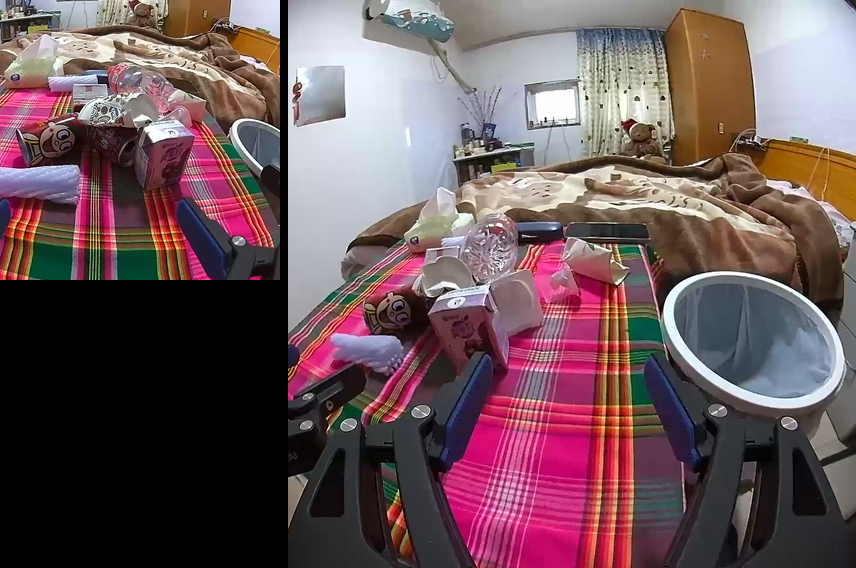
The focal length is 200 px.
In camera coordinates, the plaid cloth @ x=64, y=254 has a depth of 0.15 meters.
The distance of the plaid cloth @ x=64, y=254 from the point at x=190, y=0 is about 2.28 meters.
Of the point at x=241, y=211 and the point at x=13, y=121, the one sitting further away is the point at x=13, y=121.
In this image, the depth of the point at x=149, y=224 is roughly 0.19 meters.
The straight-line distance between the point at x=22, y=41 and the point at x=52, y=237 is 1.05 meters.
The depth at the point at x=102, y=4 is 2.16 meters.
The range from the camera to the point at x=190, y=0 is 1.69 meters.
Along the camera's viewing axis, the point at x=22, y=41 is 0.83 meters out.
